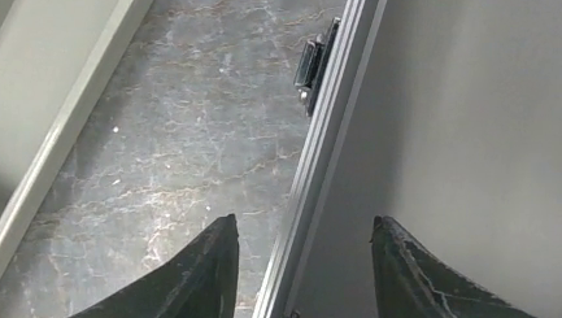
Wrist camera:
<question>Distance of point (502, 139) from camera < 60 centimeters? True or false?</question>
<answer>true</answer>
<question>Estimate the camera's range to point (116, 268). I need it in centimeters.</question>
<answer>From where the picture was taken, point (116, 268) is about 30 centimeters away.</answer>
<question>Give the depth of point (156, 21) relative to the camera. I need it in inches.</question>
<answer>The depth of point (156, 21) is 11 inches.</answer>
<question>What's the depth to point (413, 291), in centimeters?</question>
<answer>The camera is separated from point (413, 291) by 9 centimeters.</answer>
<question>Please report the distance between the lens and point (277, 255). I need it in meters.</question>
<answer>The depth of point (277, 255) is 0.17 meters.</answer>
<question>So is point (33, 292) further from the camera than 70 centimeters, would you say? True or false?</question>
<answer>false</answer>
